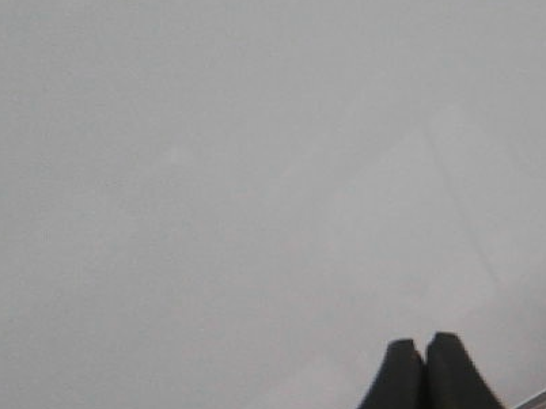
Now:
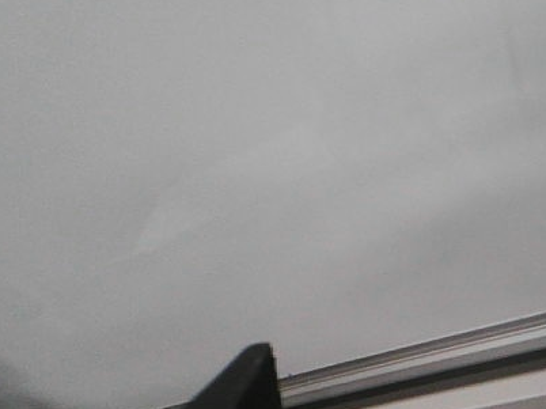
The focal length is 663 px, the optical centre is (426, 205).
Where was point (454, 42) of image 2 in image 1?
[309, 169]
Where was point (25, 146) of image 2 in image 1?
out of view
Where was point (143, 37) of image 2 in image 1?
[71, 213]
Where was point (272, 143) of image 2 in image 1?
[186, 289]
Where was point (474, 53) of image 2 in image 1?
[328, 175]
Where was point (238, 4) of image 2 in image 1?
[138, 171]
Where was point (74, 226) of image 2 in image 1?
[33, 408]
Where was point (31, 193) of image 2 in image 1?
out of view
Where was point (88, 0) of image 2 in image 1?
[28, 191]
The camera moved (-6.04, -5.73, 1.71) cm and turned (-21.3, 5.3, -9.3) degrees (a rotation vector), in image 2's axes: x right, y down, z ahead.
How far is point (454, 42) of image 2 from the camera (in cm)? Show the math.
Same point in image 1: (309, 169)
Lens distortion: small
Without the rotation = (309, 169) rotated by (21.3, -5.3, 9.3) degrees = (259, -126)
Shift in x = 259 - 454 = -195 px
Pixels from centre = 259 - 426 = -167 px
Depth = (focal length × move right - pixels from centre × move ahead) / shift = (663 × (-6.04) - (-167) × 1.71) / (-195) = (-4004.52 - (-285.57)) / (-195) = -3718.95 / (-195) = 19.1 cm
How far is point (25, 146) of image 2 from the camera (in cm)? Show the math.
Same point in image 1: out of view, so can't triangulate
Estimated depth ≈ 23.1 cm
